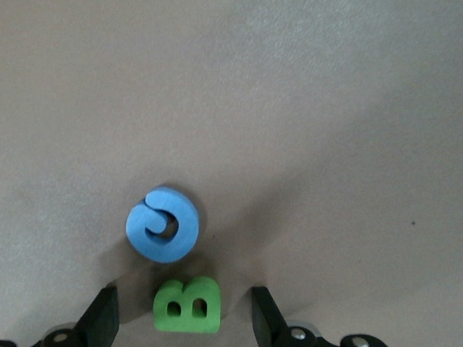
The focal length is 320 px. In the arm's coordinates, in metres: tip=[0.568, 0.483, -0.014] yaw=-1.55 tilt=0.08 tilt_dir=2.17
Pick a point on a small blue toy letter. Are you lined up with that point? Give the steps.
Small blue toy letter: at (148, 219)
Going straight down, the gripper lands at: (184, 299)
Offset right in the image ≈ -0.012 m
Offset up in the image ≈ 0.048 m
Image right, in the arm's axes = (cos(yaw), sin(yaw)) = (cos(-1.55), sin(-1.55)) = (0.021, -1.000)
Image up, in the arm's axes = (-sin(yaw), cos(yaw)) = (1.000, 0.021)
Move = offset right × image right + offset up × image up = -0.012 × (0.021, -1.000) + 0.048 × (1.000, 0.021) = (0.048, 0.013) m
New position = tip + move = (0.568, 0.483) + (0.048, 0.013) = (0.616, 0.496) m
Distance to move = √(0.048² + 0.013²) = 0.050 m
Lined up (within 0.02 m)? 0.050 ≥ 0.02, so no
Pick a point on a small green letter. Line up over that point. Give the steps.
Small green letter: at (189, 307)
Going straight down, the gripper lands at: (184, 299)
Offset right in the image ≈ 0.005 m
Offset up in the image ≈ 0.007 m, ignoring height (the point only appears below the landing spot because of the viewpoint)
Image right, in the arm's axes = (cos(yaw), sin(yaw)) = (cos(-1.55), sin(-1.55)) = (0.021, -1.000)
Image up, in the arm's axes = (-sin(yaw), cos(yaw)) = (1.000, 0.021)
Move = offset right × image right + offset up × image up = 0.005 × (0.021, -1.000) + 0.007 × (1.000, 0.021) = (0.007, -0.005) m
New position = tip + move = (0.568, 0.483) + (0.007, -0.005) = (0.575, 0.478) m
Distance to move = √(0.007² + (-0.005)²) = 0.009 m
Lined up before the move (within 0.02 m)? 0.009 < 0.02, so yes
